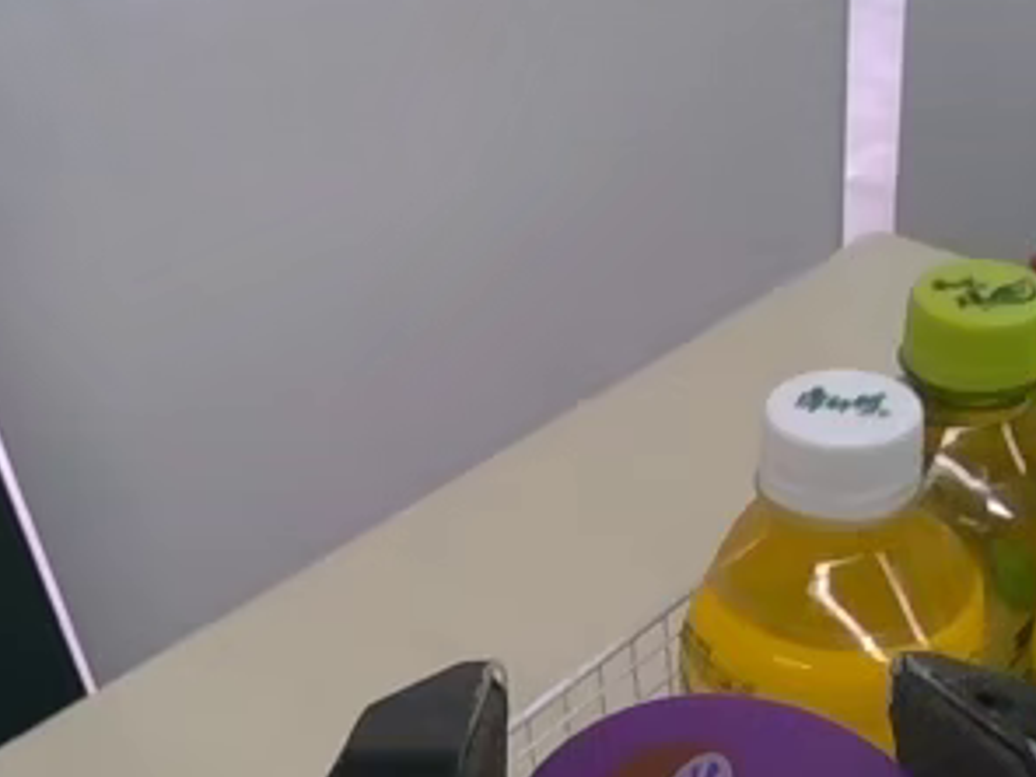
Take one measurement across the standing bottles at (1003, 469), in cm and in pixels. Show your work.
Actual size ≈ 8.1 cm
Opposite edges: (968, 259), (1030, 622)
Apparent size = √((1030 - 968)² + (622 - 259)²) = 368 px
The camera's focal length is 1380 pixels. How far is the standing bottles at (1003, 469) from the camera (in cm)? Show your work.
Depth = focal length × actual size / apparent size = 1380 × 8.1 / 368 = 30.4 cm
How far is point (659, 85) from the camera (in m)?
0.939
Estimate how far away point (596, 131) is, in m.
0.918
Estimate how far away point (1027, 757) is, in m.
0.077
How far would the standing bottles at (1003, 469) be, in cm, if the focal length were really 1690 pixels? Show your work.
Depth = focal length × actual size / apparent size = 1690 × 8.1 / 368 = 37.2 cm
